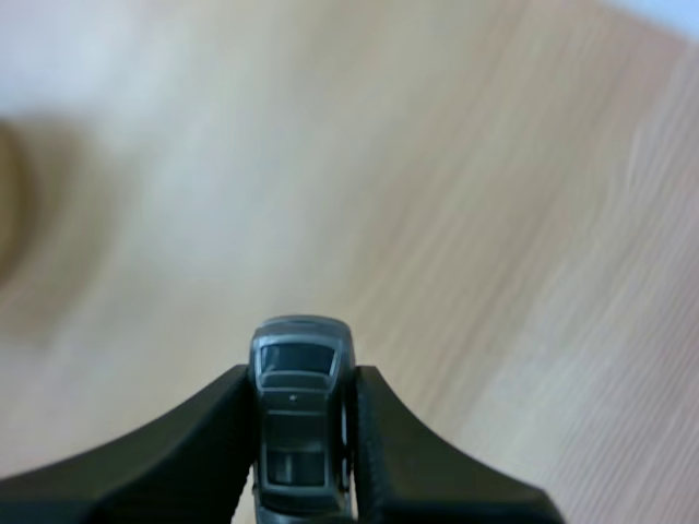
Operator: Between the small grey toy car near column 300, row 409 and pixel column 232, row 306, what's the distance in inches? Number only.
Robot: 5.7
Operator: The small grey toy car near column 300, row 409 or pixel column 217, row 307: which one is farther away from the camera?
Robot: pixel column 217, row 307
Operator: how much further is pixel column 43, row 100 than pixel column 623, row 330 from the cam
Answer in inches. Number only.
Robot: 1.7
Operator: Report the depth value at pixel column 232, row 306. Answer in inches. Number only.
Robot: 9.3
